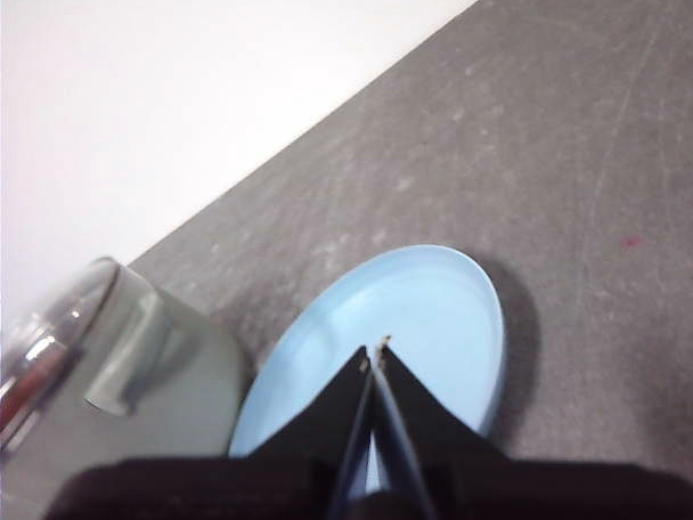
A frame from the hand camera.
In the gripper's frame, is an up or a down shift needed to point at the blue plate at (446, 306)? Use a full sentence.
For pointing at the blue plate at (446, 306), the required vertical shift in the end effector's frame is down.
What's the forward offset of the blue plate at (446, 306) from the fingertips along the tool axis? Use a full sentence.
The approach depth from the fingertips to the blue plate at (446, 306) is about 6.7in.
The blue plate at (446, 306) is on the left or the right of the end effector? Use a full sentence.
Relative to my fingers, the blue plate at (446, 306) is on my right.
